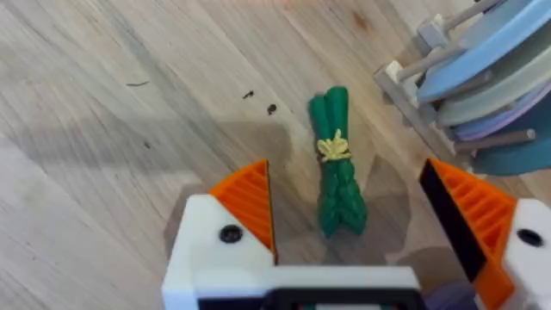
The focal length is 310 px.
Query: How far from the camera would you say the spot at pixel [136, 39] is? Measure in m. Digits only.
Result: 0.196
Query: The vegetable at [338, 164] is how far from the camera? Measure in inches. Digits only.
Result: 8.4
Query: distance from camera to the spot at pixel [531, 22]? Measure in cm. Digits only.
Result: 15.8
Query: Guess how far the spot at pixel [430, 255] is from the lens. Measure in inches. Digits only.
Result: 10.0
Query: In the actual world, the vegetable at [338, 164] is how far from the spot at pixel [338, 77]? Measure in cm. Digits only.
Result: 7.3
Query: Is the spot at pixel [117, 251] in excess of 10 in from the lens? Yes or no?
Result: No.
